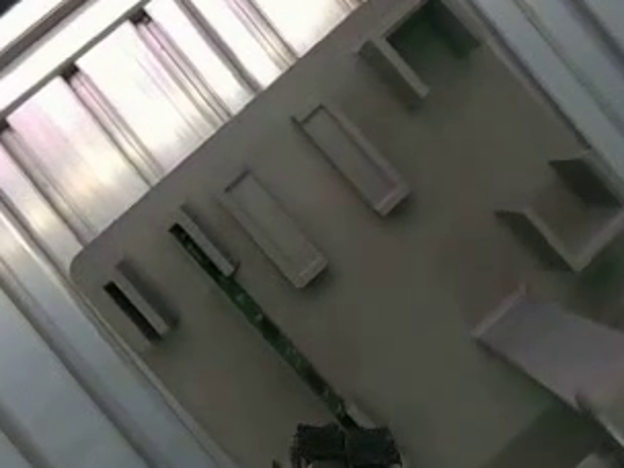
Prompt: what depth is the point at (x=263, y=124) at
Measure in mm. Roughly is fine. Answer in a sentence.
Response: Along the camera's viewing axis, the point at (x=263, y=124) is 355 mm out.

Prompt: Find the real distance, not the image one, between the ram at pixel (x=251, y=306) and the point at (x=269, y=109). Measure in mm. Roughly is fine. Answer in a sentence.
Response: The estimated distance from the point at (x=269, y=109) to the ram at pixel (x=251, y=306) is 86 mm.

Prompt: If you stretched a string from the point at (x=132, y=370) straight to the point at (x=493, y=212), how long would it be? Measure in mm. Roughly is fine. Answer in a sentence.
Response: The distance from the point at (x=132, y=370) to the point at (x=493, y=212) is 175 mm.

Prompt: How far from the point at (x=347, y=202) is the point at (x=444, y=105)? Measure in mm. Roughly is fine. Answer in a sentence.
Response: Taking depth into account, the point at (x=444, y=105) and the point at (x=347, y=202) are 61 mm apart.

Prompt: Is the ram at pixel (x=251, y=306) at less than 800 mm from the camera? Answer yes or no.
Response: yes

